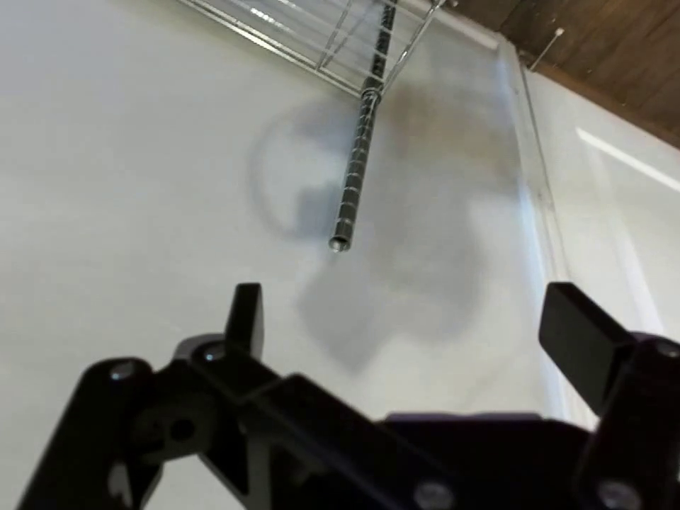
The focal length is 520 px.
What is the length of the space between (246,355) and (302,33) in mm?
779

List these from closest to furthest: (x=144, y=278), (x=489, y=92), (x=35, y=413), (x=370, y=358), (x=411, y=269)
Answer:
(x=35, y=413) < (x=144, y=278) < (x=370, y=358) < (x=411, y=269) < (x=489, y=92)

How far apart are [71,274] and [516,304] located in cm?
47.0

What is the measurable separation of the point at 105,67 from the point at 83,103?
73 millimetres

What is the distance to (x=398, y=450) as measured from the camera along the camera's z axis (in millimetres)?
78

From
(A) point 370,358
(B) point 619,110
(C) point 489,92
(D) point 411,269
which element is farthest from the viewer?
(B) point 619,110

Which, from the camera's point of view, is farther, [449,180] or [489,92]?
[489,92]

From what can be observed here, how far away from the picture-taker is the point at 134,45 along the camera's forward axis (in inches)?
23.92

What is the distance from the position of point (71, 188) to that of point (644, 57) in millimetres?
1304

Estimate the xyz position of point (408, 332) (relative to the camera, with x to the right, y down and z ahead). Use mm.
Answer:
(66, 76, 513)

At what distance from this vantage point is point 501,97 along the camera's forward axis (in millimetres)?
1026

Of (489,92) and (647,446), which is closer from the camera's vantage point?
(647,446)

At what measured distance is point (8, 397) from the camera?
1.065 feet

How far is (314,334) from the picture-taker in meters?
0.461

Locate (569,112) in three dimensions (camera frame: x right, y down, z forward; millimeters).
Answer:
(499, -310, 1169)

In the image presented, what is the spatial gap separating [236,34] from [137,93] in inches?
9.04

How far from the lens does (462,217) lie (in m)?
0.688

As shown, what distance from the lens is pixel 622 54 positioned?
1259mm

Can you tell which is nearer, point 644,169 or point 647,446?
point 647,446

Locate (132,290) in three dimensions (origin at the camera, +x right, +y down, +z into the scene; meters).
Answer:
(-0.167, 0.029, 0.408)

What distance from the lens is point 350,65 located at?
0.782 m

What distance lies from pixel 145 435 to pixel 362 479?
0.057m

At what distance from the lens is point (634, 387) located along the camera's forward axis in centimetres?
10.0
